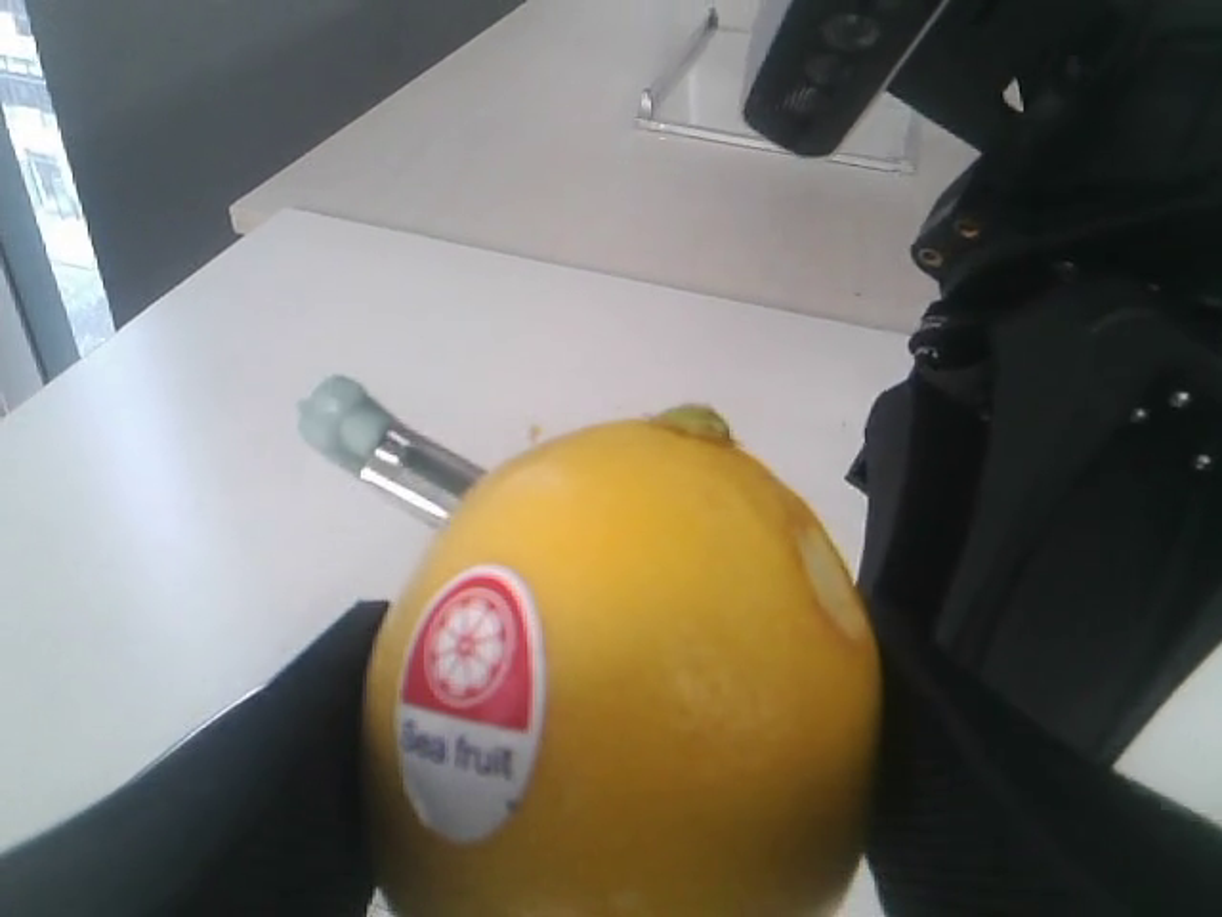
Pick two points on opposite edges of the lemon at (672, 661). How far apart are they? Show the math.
Real size ≈ 5.2 cm
Opposite edges: (371, 661), (877, 661)
Size in the image = 877 - 371 = 506 px
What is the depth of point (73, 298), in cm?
71.4
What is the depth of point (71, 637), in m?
0.360
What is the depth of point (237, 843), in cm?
6.9
